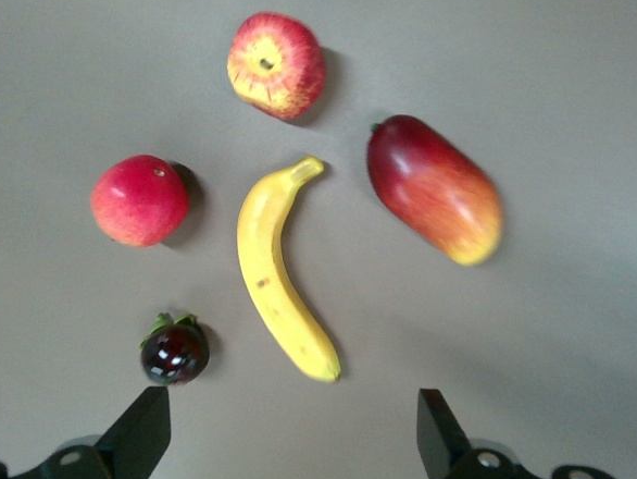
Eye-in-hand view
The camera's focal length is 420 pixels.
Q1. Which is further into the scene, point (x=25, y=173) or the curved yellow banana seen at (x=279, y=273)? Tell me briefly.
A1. point (x=25, y=173)

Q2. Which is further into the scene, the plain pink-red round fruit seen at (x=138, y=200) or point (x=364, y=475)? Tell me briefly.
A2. point (x=364, y=475)

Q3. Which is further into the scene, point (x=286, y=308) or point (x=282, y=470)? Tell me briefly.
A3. point (x=282, y=470)

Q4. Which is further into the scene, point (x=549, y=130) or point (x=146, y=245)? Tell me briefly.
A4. point (x=146, y=245)

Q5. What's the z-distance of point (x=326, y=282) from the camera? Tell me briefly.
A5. 14.8 inches.

